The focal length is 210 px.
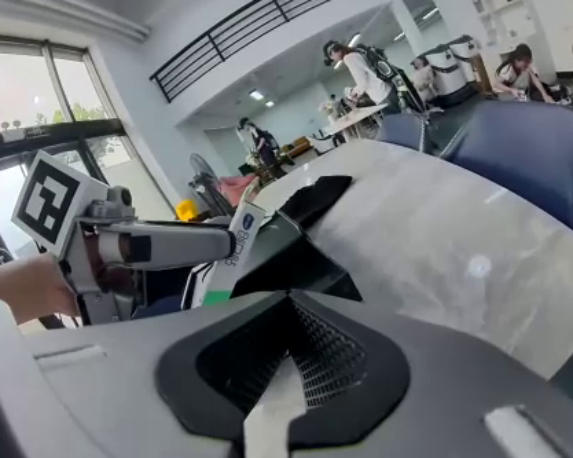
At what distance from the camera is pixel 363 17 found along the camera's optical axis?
2.503 m

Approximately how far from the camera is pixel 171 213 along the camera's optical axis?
353.2 cm

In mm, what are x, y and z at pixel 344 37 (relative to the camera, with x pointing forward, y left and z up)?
(3117, -1208, 3924)

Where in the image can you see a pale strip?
(272, 422)

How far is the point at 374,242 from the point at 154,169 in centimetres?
386.9

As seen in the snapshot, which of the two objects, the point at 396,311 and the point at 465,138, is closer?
the point at 396,311

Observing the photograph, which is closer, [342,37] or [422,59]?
[422,59]

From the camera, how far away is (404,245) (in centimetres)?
28.3

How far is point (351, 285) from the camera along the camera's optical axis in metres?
0.238

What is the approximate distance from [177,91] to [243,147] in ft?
7.195

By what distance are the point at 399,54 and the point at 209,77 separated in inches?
160.43

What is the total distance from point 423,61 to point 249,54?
10.099 ft

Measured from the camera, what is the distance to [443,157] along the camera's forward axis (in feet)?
1.335

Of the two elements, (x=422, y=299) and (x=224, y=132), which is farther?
(x=224, y=132)

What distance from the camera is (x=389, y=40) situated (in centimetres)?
304.0

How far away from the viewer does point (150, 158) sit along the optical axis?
3064mm

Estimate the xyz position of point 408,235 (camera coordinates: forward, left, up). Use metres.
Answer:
(0.292, -0.186, -0.015)

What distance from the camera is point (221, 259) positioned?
0.162 meters
